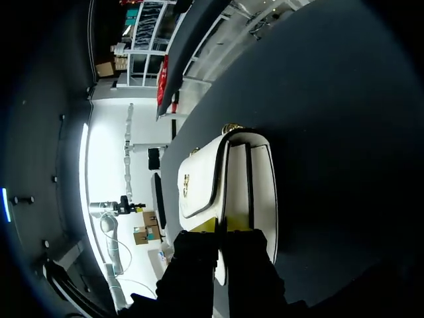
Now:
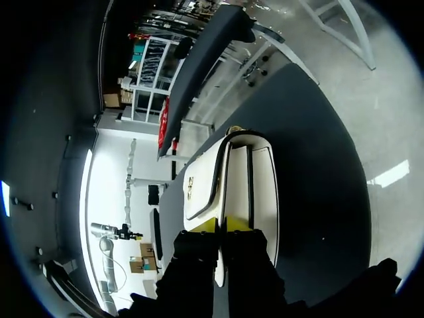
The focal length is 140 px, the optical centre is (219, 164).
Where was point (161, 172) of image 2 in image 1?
[160, 133]
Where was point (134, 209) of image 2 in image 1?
[135, 176]
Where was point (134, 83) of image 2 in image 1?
[129, 48]
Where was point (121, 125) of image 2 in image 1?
[117, 93]
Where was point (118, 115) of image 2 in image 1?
[113, 83]
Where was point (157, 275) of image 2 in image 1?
[161, 245]
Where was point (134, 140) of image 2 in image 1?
[130, 104]
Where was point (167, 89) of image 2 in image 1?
[164, 50]
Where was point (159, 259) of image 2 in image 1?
[163, 227]
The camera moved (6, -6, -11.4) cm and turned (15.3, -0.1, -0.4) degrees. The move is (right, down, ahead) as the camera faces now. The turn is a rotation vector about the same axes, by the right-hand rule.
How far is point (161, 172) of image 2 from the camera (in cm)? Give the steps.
Match in image 1: (160, 133)
Lens distortion: too large to triangulate
Depth by eye ≈ 348.5 cm
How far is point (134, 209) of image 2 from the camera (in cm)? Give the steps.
Match in image 1: (135, 176)
Lens distortion: too large to triangulate
Depth by eye ≈ 271.5 cm
